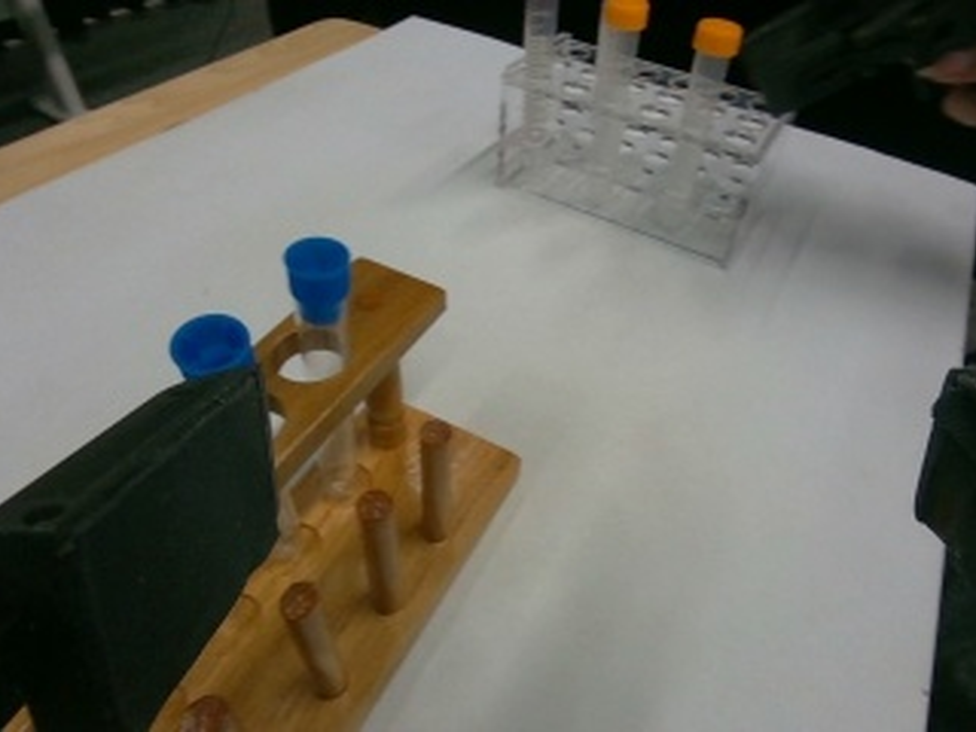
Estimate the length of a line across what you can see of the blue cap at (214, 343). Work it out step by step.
Physical size ≈ 1.6 cm
Edges: (171, 352), (248, 336)
Apparent size = sqrt((248 - 171)^2 + (352 - 336)^2) = 79 px
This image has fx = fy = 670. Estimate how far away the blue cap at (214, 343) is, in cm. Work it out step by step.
Depth = focal length * physical size / apparent size = 670 * 1.6 / 79 = 13.6 cm
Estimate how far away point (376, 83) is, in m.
0.513
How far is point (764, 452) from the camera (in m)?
0.291
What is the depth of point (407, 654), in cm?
21.7
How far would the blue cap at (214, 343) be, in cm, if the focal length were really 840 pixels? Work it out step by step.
Depth = focal length * physical size / apparent size = 840 * 1.6 / 79 = 17.0 cm
